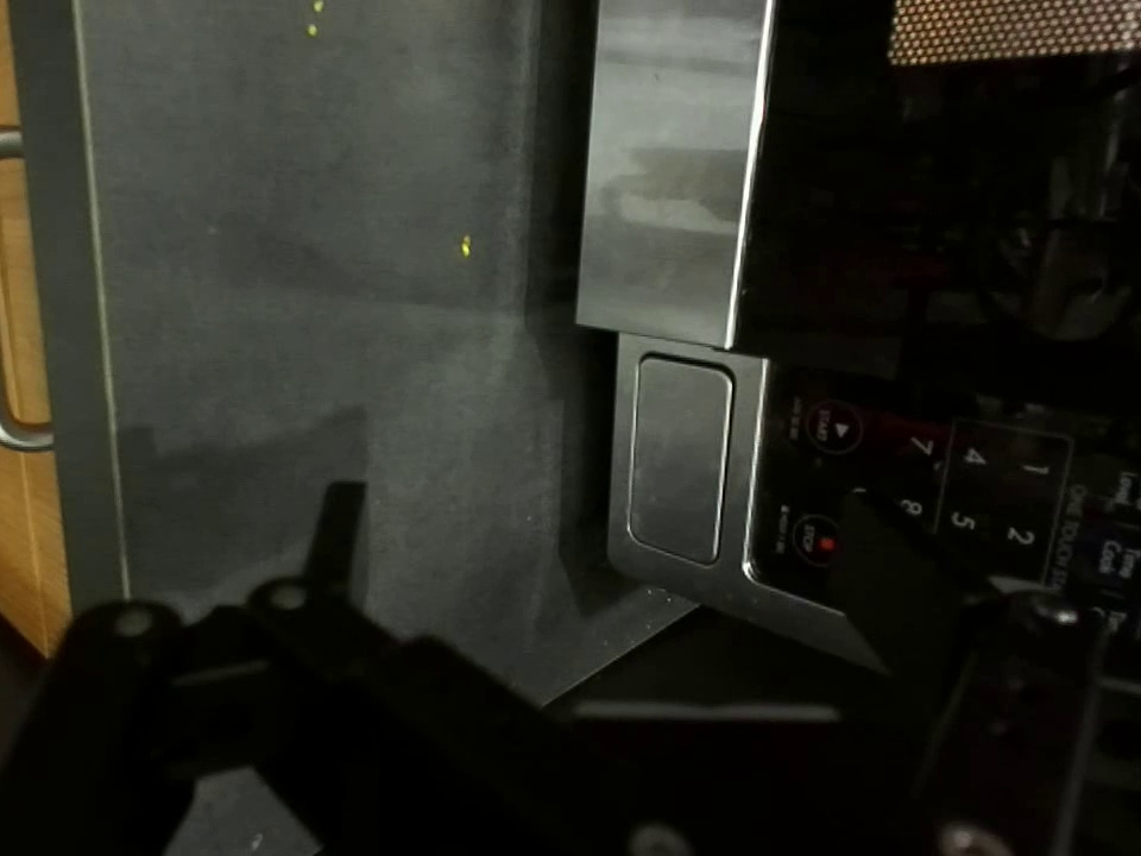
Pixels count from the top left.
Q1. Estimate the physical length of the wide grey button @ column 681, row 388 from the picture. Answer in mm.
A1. 65 mm

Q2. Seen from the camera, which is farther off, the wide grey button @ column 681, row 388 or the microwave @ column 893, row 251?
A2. the wide grey button

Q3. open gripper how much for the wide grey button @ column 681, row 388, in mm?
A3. 31 mm

